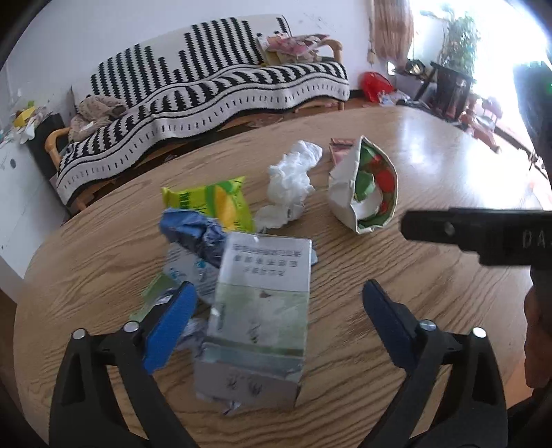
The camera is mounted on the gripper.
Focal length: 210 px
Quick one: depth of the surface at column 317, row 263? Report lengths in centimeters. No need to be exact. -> Approx. 18 cm
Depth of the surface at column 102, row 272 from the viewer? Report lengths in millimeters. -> Approx. 194 mm
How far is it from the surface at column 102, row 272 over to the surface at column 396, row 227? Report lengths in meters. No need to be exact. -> Approx. 0.35 m
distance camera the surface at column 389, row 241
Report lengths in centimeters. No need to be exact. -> Approx. 19 cm
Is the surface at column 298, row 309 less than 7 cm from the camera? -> Nope
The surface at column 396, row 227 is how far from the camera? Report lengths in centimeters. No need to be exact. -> Approx. 20 cm
